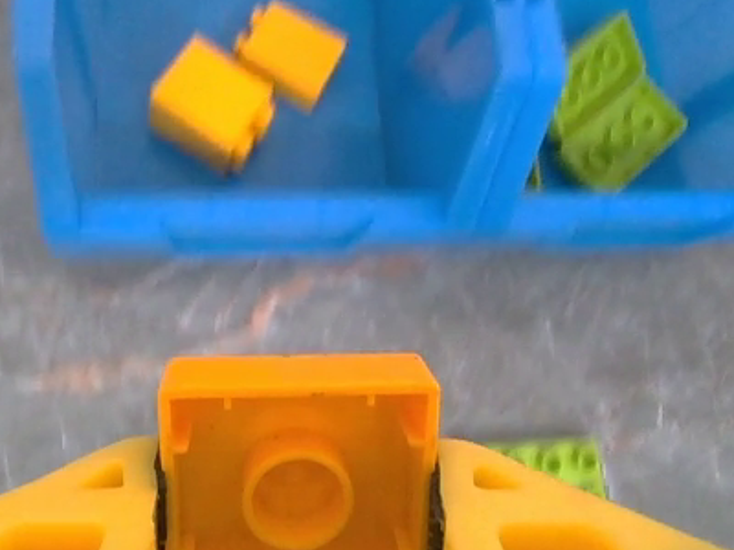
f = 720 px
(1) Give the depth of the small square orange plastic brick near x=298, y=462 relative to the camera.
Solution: About 8.5 cm.
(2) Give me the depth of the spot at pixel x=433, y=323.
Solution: 31.8 cm from the camera.
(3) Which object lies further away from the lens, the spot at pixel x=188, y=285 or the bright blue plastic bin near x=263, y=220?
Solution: The spot at pixel x=188, y=285 is more distant.
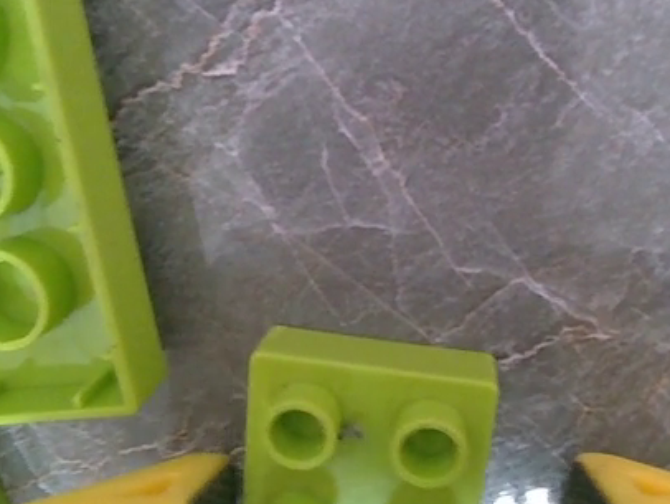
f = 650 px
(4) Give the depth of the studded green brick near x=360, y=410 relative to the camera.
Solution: About 8.1 cm.
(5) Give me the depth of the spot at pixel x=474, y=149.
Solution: 8.1 cm from the camera.
